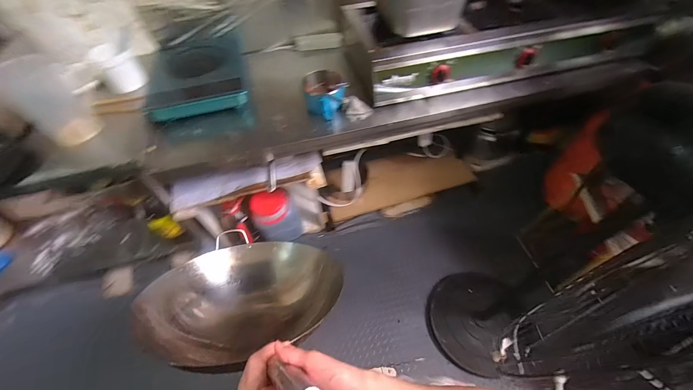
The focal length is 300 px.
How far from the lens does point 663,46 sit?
3.802ft

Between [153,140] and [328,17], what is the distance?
2.671ft

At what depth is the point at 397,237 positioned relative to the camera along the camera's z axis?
157.0 cm

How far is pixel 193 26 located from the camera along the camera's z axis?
1.131 m

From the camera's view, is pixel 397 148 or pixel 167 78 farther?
pixel 397 148

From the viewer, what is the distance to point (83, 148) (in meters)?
0.859

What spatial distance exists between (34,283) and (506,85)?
2.103 meters

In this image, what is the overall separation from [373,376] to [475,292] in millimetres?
1082

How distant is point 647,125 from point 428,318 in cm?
102.1

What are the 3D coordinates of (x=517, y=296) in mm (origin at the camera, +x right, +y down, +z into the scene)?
(723, 431, 1258)

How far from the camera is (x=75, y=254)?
1365 millimetres

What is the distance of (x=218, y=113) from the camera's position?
102.7cm

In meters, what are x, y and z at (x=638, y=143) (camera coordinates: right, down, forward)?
(0.472, -0.083, 0.480)

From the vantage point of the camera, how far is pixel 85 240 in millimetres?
1394

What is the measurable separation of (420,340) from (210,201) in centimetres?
101.0

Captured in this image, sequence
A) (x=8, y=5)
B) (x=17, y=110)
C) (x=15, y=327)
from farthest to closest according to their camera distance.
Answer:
(x=15, y=327) > (x=8, y=5) > (x=17, y=110)

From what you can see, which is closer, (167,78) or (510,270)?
(167,78)

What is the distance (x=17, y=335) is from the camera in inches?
50.92

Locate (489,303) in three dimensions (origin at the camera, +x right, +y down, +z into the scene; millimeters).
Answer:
(604, 457, 1255)

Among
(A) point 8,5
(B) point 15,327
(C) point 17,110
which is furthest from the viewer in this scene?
(B) point 15,327

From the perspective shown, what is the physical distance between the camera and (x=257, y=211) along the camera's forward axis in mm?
1296

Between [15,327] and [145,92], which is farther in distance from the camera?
[15,327]

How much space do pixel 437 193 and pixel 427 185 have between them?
0.228ft
